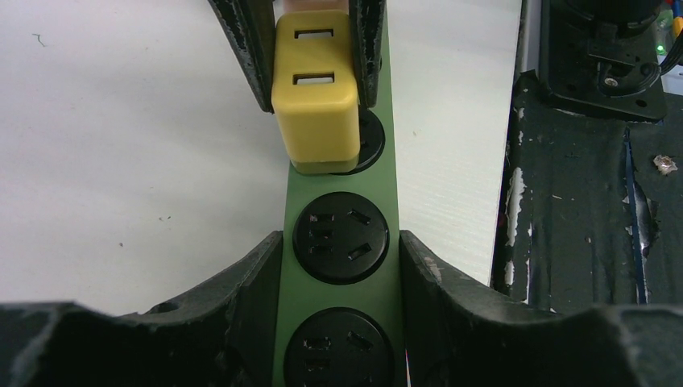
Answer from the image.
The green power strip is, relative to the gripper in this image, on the right.
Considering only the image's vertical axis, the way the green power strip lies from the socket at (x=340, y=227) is down.
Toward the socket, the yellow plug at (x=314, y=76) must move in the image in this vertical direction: down.
